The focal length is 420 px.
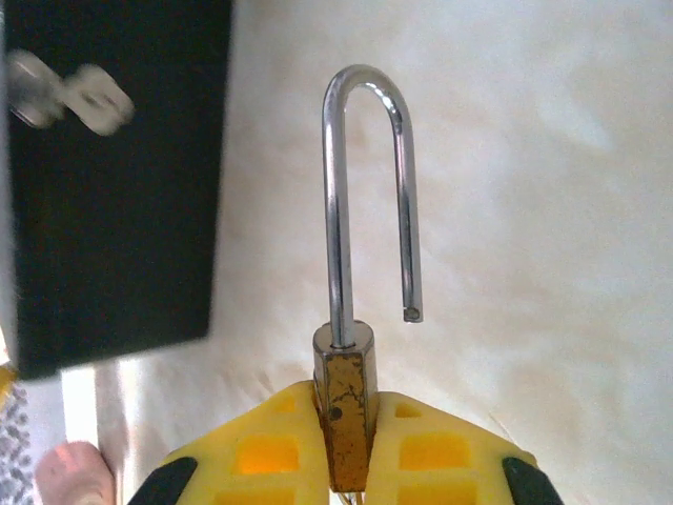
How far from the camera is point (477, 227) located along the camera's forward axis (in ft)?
0.363

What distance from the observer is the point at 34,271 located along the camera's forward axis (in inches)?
6.24

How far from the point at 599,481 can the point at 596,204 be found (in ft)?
0.206

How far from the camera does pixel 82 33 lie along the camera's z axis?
0.150 m

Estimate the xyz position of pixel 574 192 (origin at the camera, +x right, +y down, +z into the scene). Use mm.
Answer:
(54, -15, 93)

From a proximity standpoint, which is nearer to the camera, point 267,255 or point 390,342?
point 390,342

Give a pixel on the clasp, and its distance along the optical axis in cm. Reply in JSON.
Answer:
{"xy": [68, 95], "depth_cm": 15.1}

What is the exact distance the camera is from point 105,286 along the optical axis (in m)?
0.178

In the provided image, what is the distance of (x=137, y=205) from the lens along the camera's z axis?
179 millimetres

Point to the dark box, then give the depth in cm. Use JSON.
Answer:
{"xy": [116, 209], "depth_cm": 17.3}

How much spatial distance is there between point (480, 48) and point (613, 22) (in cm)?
3.0

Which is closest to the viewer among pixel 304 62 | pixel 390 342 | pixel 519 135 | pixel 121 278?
pixel 519 135

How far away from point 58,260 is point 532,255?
0.559ft

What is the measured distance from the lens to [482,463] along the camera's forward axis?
0.207 feet

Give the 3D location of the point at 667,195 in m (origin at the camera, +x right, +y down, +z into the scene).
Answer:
(0.066, -0.012, 0.081)

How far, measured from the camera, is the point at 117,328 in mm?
187

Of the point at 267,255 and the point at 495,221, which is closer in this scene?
the point at 495,221

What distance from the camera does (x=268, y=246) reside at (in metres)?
0.181

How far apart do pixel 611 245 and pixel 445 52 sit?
6.7 centimetres

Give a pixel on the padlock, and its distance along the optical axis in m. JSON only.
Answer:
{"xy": [345, 390], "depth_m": 0.077}
